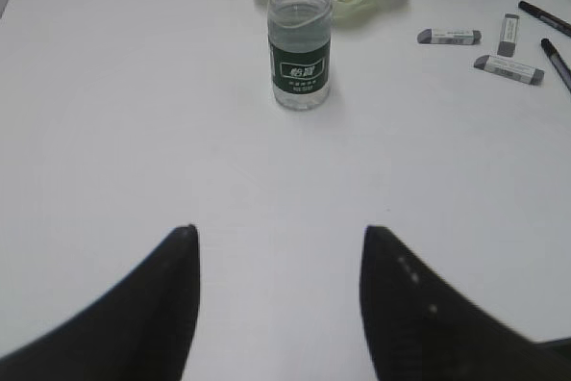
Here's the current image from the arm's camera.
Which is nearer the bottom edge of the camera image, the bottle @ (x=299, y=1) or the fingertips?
the fingertips
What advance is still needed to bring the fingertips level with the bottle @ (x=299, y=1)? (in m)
approximately 0.316 metres
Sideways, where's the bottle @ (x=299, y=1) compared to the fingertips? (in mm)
right: 21 millimetres
